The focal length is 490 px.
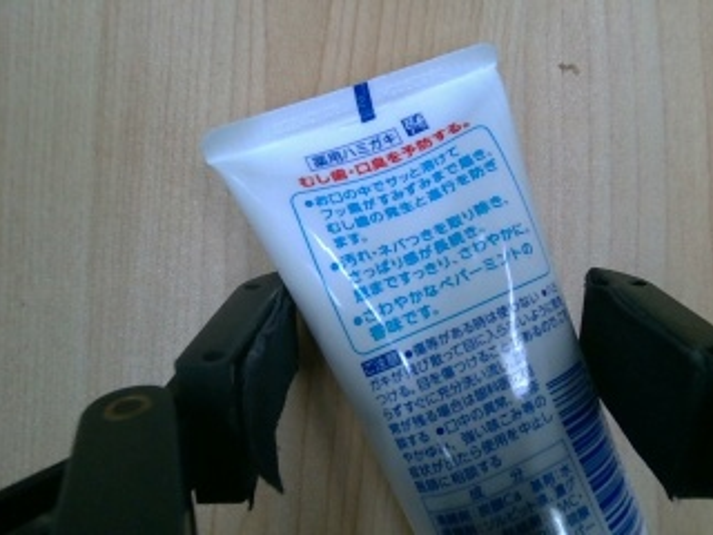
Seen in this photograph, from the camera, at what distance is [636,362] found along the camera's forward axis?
0.070 m

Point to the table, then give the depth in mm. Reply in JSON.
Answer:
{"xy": [63, 168], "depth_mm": 105}

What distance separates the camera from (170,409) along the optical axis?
62 mm

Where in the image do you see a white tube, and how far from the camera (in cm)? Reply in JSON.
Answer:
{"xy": [428, 302], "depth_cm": 8.3}

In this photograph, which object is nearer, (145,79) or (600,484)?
(600,484)

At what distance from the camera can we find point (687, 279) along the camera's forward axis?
109mm

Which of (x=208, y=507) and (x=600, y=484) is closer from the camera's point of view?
(x=600, y=484)

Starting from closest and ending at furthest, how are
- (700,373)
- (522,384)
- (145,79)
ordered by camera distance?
(700,373), (522,384), (145,79)

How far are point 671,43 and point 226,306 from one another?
11.4cm

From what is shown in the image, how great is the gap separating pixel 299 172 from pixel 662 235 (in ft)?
0.280

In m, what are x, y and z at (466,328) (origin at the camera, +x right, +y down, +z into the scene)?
(0.019, 0.011, 0.082)

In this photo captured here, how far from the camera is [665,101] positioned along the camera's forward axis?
4.19 inches

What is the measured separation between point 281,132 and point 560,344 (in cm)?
6.0

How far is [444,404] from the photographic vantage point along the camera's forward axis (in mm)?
82

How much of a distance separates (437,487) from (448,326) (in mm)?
28

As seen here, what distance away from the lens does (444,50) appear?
0.105 metres

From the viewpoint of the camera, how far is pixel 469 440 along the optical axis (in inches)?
3.22

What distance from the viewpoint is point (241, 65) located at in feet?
0.342

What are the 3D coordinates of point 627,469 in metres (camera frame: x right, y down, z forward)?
(0.059, 0.044, 0.100)
